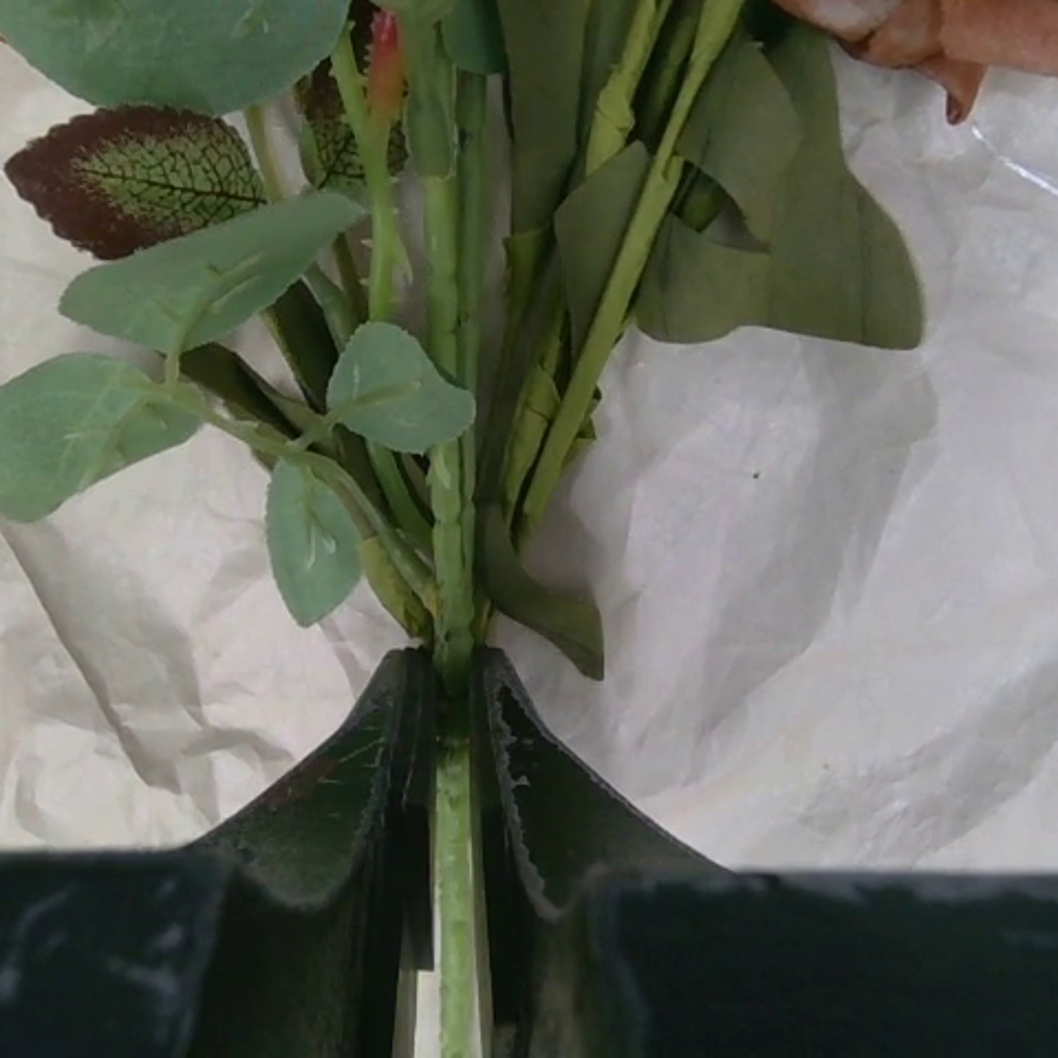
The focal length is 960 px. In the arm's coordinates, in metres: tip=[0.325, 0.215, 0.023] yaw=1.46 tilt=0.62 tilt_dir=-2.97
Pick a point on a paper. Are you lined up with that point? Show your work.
Paper: at (999, 567)
Going straight down, the gripper lands at: (452, 665)
Gap right in the picture ≈ 0.078 m
Gap up in the picture ≈ 0.020 m
Picture right, in the arm's axes = (cos(yaw), sin(yaw)) = (cos(1.46), sin(1.46)) = (0.111, 0.994)
Picture up, in the arm's axes = (-sin(yaw), cos(yaw)) = (-0.994, 0.111)
Move = gap right · picture right + gap up · picture up = 0.078 · (0.111, 0.994) + 0.020 · (-0.994, 0.111) = (-0.011, 0.080) m
Target = tip + move = (0.325, 0.215) + (-0.011, 0.080) = (0.314, 0.295) m
Length of the move = √((-0.011)² + 0.080²) = 0.081 m
Lined up (within 0.02 m)? 0.081 ≥ 0.02, so no
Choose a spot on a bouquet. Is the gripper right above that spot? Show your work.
Bouquet: at (686, 225)
Going straight down, the gripper lands at: (452, 665)
Gap right in the picture ≈ 0.032 m
Gap up in the picture ≈ 0.065 m
Picture right, in the arm's axes = (cos(yaw), sin(yaw)) = (cos(1.46), sin(1.46)) = (0.111, 0.994)
Picture up, in the arm's axes = (-sin(yaw), cos(yaw)) = (-0.994, 0.111)
Move = gap right · picture right + gap up · picture up = 0.032 · (0.111, 0.994) + 0.065 · (-0.994, 0.111) = (-0.061, 0.039) m
Target = tip + move = (0.325, 0.215) + (-0.061, 0.039) = (0.264, 0.254) m
Length of the move = √((-0.061)² + 0.039²) = 0.072 m
Lined up (within 0.02 m)? 0.072 ≥ 0.02, so no
